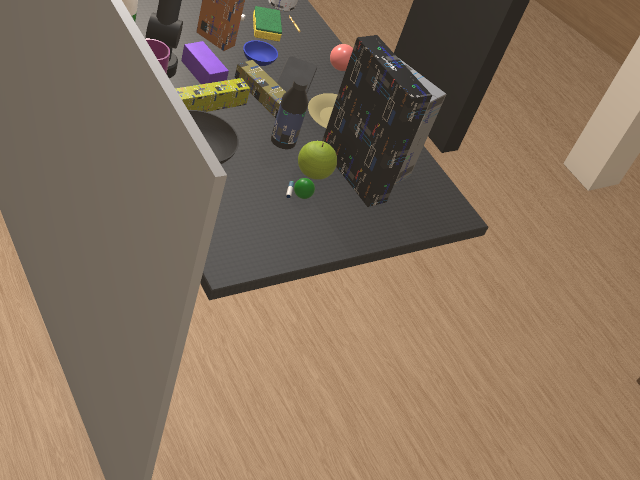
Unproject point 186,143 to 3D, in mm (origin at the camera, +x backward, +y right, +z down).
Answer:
(-1436, -214, -155)

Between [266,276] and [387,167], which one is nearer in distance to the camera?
[266,276]

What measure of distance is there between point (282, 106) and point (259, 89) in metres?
0.16

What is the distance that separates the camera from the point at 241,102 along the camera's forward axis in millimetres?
1984

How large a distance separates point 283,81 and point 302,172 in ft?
1.04

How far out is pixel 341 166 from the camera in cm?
191.3

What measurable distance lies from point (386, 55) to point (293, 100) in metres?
0.22

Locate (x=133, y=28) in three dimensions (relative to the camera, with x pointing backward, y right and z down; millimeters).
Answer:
(-1573, -328, -372)

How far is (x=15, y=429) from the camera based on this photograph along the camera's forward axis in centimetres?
234.2

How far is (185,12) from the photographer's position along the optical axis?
219.0 cm

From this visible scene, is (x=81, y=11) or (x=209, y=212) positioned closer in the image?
(x=209, y=212)

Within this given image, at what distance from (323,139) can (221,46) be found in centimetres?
37.8

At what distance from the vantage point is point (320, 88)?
6.943 ft

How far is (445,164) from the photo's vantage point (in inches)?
142.14

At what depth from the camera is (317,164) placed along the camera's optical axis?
72.09 inches

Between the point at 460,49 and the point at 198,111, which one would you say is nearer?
the point at 198,111

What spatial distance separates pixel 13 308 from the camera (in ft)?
8.53
